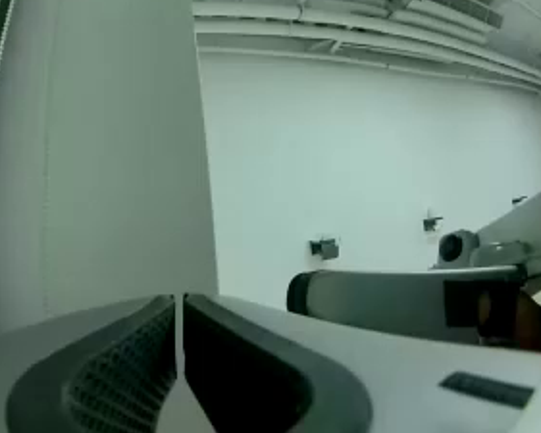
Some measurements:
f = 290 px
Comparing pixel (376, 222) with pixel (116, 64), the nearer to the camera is pixel (116, 64).
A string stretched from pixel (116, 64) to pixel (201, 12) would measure 180.9 centimeters.
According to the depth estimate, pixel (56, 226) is 22.2 centimeters from the camera.
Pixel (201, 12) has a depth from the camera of 159.0 centimeters.
